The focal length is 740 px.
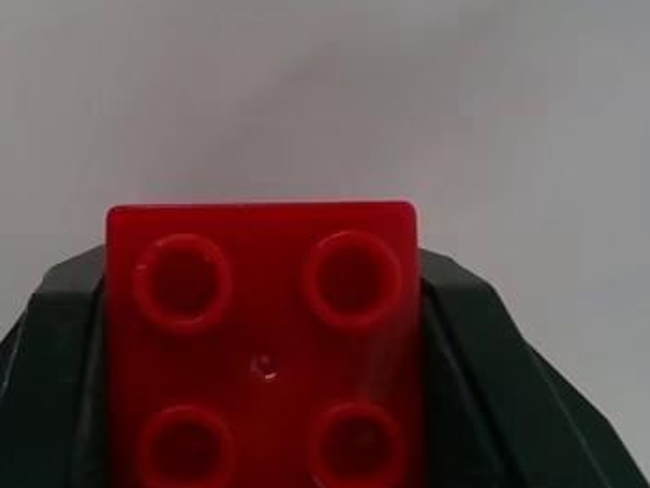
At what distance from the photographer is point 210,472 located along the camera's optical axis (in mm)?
73

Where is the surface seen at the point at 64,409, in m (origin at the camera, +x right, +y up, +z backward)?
(-0.022, -0.014, -0.061)

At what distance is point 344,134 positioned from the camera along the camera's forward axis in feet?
0.418

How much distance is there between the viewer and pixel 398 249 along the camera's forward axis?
78 mm

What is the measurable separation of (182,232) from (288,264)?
1.1cm

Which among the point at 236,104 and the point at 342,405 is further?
the point at 236,104

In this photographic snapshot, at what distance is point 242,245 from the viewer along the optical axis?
0.248 ft

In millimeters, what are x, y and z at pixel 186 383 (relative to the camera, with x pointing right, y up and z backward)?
(-14, -14, -74)

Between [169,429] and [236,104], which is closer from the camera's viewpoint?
[169,429]

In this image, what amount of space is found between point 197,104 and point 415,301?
66 millimetres

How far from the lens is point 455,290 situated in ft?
0.259

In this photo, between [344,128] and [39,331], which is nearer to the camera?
[39,331]

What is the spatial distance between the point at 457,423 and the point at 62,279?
0.043m

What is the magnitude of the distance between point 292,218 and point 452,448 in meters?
0.027

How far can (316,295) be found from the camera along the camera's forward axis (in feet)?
0.245

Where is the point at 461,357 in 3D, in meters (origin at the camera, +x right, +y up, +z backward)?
(0.012, -0.010, -0.071)

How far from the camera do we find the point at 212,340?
0.075 metres

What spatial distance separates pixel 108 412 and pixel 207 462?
1.1cm

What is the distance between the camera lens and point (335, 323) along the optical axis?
0.075 meters

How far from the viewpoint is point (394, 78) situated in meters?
0.132
